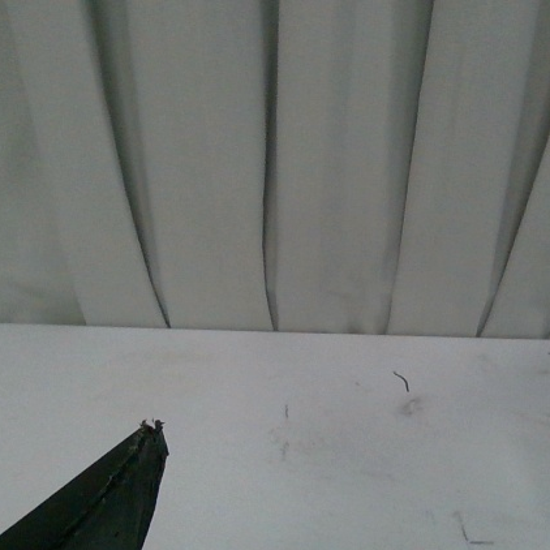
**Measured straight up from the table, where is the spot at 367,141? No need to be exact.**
23 cm

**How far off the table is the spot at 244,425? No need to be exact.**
0 cm

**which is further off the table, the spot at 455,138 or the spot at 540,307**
the spot at 455,138

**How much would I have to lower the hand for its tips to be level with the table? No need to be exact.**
26 cm

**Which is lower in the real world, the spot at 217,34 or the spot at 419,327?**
the spot at 419,327

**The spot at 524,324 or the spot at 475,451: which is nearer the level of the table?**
the spot at 475,451

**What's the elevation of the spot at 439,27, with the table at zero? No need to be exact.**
32 cm

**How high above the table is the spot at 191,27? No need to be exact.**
32 cm

